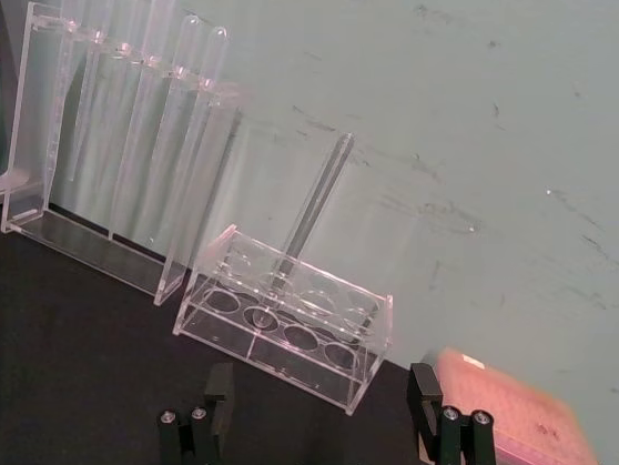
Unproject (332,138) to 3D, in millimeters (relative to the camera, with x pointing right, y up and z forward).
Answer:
(19, 78, 363)

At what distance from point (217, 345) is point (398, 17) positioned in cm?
28.4

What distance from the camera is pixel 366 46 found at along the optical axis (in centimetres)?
33.5

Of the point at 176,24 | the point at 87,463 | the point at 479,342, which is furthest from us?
the point at 479,342

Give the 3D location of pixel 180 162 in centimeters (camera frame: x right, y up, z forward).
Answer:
(-11.7, 6.3, 39.3)

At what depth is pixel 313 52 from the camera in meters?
0.344

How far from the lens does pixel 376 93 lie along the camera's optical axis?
0.344 meters

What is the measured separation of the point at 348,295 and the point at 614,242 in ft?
0.712

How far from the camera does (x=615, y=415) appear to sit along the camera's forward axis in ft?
1.292

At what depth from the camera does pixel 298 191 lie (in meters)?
0.385

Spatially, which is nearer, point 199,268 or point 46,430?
point 46,430

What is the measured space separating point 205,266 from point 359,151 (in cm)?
15.7

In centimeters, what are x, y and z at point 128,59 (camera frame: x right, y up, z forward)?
(-13.2, 12.6, 31.6)

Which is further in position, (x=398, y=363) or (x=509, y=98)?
(x=398, y=363)

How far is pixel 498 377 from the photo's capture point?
0.367 meters

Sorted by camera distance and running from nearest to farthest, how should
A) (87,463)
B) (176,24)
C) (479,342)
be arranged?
(87,463)
(176,24)
(479,342)

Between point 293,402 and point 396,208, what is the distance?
17.7 cm

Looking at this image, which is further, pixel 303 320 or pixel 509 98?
pixel 303 320

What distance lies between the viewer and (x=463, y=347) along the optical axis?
1.319 ft

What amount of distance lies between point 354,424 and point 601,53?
0.320m

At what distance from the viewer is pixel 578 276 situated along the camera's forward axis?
1.179 feet

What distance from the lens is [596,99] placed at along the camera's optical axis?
316 millimetres

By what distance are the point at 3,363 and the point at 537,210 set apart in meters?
0.392
